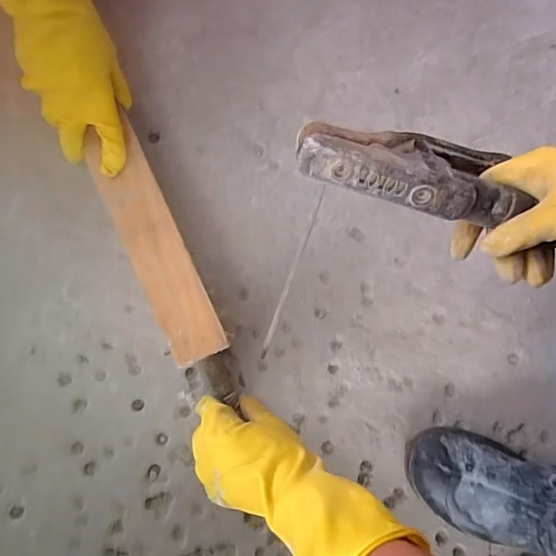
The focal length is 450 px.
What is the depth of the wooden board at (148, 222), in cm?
48.6
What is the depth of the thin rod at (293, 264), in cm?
42.0
